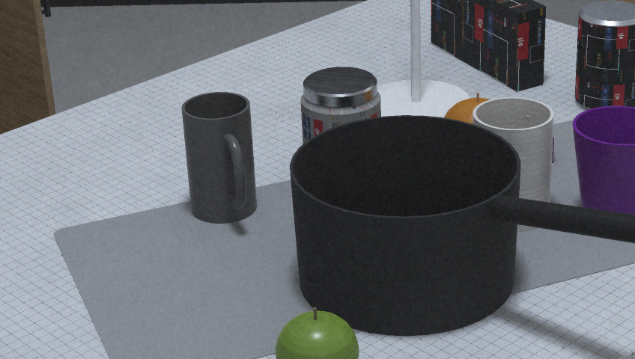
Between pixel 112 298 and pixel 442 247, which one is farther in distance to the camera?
pixel 112 298

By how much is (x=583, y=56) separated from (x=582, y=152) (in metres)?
0.27

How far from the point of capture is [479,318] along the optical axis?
1187 millimetres

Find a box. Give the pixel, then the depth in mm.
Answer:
[493, 37], 1632 mm

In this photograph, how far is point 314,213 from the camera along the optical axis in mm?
1160

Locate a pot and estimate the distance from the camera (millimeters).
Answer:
[419, 252], 1133 millimeters

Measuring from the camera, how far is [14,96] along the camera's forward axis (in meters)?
2.65

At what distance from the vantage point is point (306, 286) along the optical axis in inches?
47.96

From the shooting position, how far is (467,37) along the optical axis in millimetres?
1683

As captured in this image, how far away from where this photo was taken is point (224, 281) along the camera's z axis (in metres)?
1.26

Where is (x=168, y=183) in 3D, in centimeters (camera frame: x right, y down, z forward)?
(-15.5, 0.4, 144.6)

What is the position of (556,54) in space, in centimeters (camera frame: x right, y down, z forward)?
(29.5, -15.5, 171.7)

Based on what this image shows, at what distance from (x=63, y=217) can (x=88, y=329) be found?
0.21 m

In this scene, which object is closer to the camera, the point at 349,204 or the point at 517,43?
the point at 349,204

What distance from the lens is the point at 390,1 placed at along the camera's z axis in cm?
191.0

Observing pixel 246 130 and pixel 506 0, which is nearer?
pixel 246 130

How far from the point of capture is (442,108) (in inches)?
61.08

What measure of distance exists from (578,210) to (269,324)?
28.7 centimetres

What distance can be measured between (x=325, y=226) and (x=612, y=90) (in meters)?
0.52
